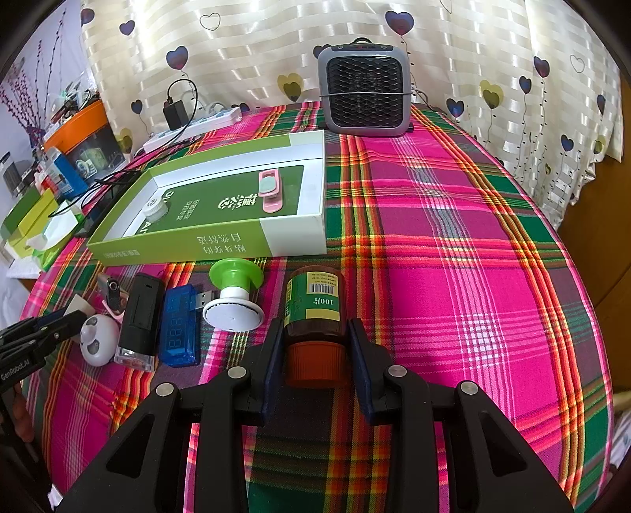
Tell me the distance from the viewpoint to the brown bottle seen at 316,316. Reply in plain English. Roughly 10.3 cm.
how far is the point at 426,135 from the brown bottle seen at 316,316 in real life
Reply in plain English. I get 32.7 cm.
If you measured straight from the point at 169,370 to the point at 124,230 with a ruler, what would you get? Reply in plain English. About 19.8 cm.
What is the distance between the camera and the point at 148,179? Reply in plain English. Somewhere near 25.6 cm.
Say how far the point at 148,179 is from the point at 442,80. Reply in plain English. The distance is about 58.3 cm.
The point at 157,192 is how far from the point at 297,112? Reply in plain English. Somewhere around 31.1 cm.
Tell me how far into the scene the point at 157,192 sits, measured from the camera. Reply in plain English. Roughly 27.1 cm from the viewpoint.
